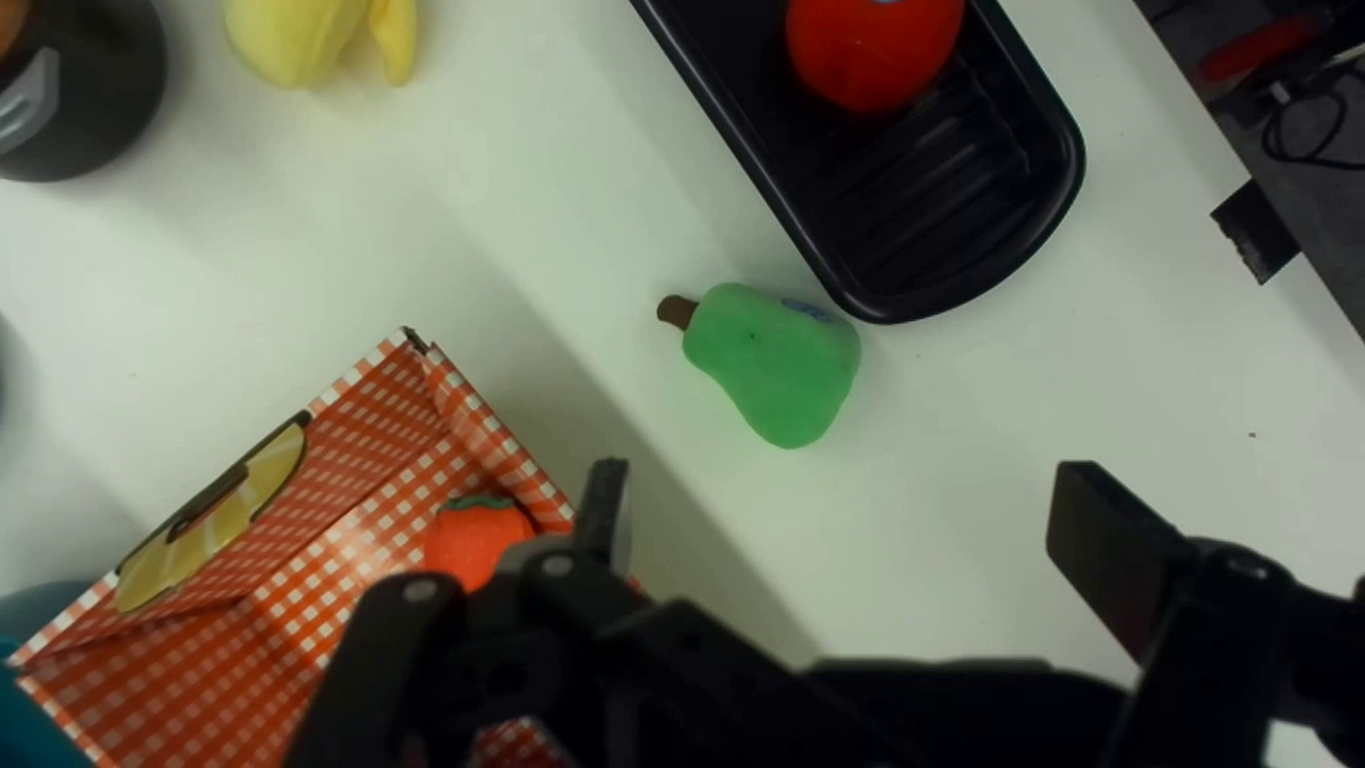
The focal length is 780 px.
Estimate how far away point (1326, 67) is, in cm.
39.1
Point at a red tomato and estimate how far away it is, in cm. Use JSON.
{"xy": [876, 47], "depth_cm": 33.9}
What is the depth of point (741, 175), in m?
0.39
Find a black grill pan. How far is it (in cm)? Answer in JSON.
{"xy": [908, 214], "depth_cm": 40.3}
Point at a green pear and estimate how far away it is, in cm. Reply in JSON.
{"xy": [774, 362], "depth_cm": 34.3}
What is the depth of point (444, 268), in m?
0.38
